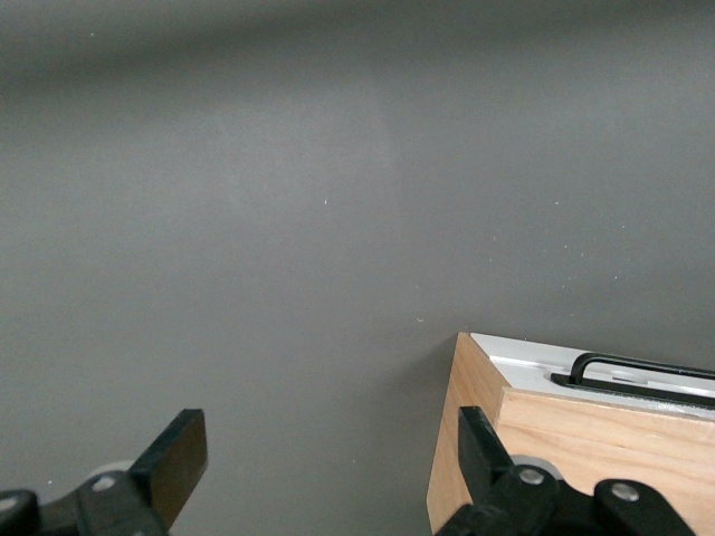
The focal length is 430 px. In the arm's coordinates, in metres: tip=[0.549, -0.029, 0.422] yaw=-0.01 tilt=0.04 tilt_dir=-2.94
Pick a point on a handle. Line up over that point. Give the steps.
Handle: pixel (644, 375)
Where the gripper would land: (366, 288)
Offset right in the picture ≈ 0.286 m
Offset up in the picture ≈ -0.072 m
Picture right, in the arm's axes = (cos(yaw), sin(yaw)) = (cos(-0.01), sin(-0.01)) = (1.000, -0.010)
Picture up, in the arm's axes = (-sin(yaw), cos(yaw)) = (0.010, 1.000)
Move = offset right · picture right + offset up · picture up = 0.286 · (1.000, -0.010) + (-0.072) · (0.010, 1.000) = (0.285, -0.075) m
Target = tip + move = (0.549, -0.029) + (0.285, -0.075) = (0.834, -0.104) m
Distance to move = √(0.285² + (-0.075)²) = 0.295 m
Already lined up (within 0.02 m)? 0.295 ≥ 0.02, so no
